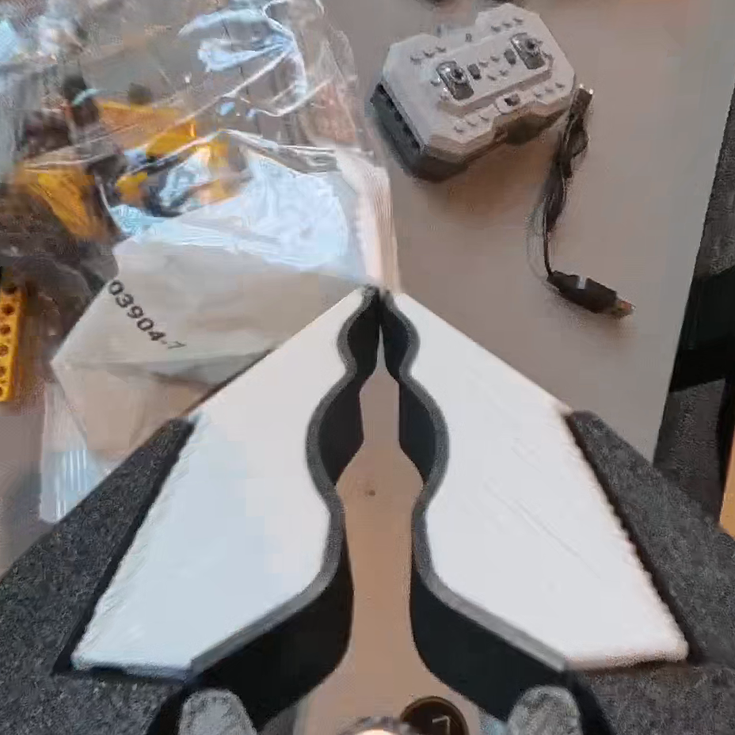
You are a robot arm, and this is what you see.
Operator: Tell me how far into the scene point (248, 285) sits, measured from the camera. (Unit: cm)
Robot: about 15.0 cm
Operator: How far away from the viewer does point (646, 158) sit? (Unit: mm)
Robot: about 376 mm
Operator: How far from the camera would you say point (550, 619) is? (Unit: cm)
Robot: about 6.8 cm
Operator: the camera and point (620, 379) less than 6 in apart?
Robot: no
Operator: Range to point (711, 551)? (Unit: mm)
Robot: about 75 mm
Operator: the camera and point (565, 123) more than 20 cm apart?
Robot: yes
